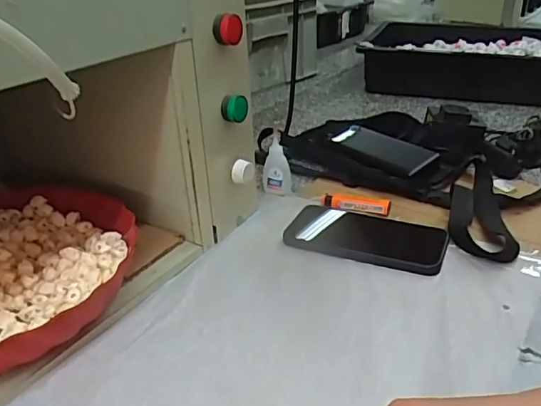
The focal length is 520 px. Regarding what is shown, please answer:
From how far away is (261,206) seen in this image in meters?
0.648

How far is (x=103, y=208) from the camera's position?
0.539m

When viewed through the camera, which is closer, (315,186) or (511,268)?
(511,268)

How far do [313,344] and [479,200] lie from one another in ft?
0.931

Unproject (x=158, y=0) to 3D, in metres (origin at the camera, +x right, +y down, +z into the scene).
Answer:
(-0.090, -0.166, 0.433)

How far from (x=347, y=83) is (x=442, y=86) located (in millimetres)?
244

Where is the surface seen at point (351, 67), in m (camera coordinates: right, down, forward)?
(0.199, -0.333, 1.257)

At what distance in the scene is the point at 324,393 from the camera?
0.376 m

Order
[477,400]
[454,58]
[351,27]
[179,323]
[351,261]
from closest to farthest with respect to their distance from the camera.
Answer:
[477,400] < [179,323] < [351,261] < [454,58] < [351,27]

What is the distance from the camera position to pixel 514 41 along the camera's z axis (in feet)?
3.562

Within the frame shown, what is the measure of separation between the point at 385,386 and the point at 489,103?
743 mm

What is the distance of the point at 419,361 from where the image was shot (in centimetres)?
39.6

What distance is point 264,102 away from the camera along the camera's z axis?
103.4cm

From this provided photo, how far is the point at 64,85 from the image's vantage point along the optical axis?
1.144ft

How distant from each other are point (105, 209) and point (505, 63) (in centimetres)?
74.1

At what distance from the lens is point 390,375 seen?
1.268 feet

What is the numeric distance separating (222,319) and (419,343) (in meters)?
0.169

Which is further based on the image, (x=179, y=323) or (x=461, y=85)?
(x=461, y=85)

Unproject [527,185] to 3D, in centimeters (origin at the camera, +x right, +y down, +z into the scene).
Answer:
(33.8, -2.3, 65.3)

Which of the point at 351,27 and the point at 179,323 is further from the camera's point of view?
the point at 351,27

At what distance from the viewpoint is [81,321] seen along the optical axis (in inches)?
16.04

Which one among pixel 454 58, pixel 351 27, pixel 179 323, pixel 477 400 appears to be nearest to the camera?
pixel 477 400

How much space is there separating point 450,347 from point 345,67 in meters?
0.973
